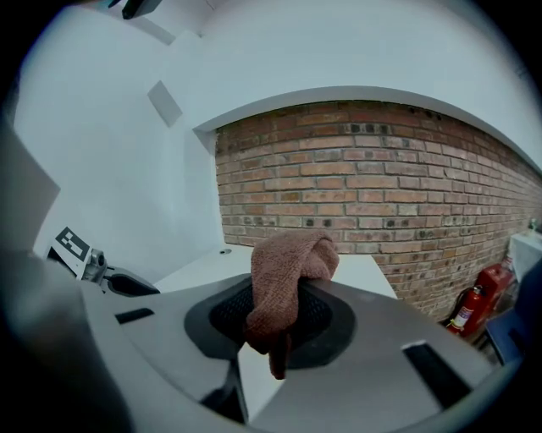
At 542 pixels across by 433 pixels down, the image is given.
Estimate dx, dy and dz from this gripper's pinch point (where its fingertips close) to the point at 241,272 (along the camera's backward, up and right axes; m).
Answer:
(-0.369, -0.181, -0.113)

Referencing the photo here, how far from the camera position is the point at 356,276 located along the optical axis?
39.2cm

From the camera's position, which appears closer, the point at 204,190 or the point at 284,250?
the point at 284,250

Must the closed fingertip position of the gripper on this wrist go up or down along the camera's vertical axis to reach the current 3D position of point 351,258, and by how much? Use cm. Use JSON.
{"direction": "down", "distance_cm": 14.9}

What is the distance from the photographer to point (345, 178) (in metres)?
0.50

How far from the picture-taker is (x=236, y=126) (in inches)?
24.64

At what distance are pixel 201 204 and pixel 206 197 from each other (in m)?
0.05

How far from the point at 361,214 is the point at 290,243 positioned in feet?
1.83

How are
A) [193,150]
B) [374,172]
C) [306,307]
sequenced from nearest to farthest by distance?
1. [306,307]
2. [374,172]
3. [193,150]

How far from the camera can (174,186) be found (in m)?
0.51

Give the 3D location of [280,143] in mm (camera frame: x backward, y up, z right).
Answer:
(-566, 333, 40)

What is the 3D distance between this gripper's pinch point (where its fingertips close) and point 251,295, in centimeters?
2.5

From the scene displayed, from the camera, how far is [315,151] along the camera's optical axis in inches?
20.63

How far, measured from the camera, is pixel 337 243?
1.820 ft

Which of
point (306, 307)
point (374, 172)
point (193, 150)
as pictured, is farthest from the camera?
point (193, 150)

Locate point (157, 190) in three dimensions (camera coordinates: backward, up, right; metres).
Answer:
(-0.446, 0.099, -0.499)

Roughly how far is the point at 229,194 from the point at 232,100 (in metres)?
0.48

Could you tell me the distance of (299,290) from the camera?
81mm

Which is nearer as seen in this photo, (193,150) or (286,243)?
(286,243)

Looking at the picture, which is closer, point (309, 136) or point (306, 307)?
point (306, 307)

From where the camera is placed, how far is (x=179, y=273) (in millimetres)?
450

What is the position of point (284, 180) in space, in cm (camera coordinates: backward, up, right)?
(-59.0, 15.4, 6.0)

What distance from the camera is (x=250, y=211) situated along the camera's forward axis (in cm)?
67.9

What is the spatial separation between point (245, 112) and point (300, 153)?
0.32m

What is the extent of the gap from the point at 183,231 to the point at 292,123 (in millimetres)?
731

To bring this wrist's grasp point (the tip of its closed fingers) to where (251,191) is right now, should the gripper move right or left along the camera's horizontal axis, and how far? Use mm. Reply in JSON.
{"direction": "left", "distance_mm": 98}

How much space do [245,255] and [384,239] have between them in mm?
674
